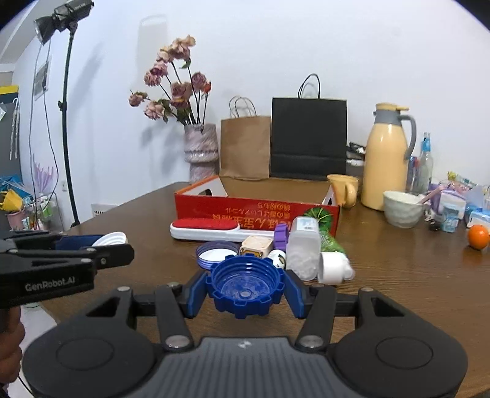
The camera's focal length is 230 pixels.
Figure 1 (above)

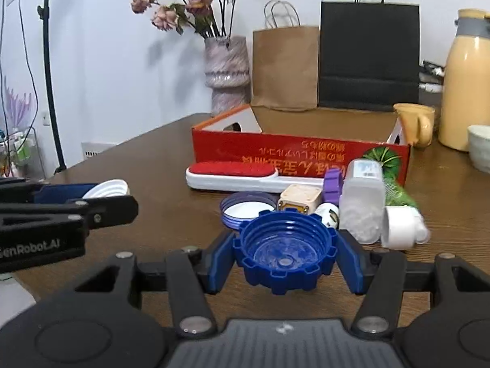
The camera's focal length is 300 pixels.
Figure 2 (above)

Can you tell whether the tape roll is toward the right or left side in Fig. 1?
right
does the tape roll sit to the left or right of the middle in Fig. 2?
right
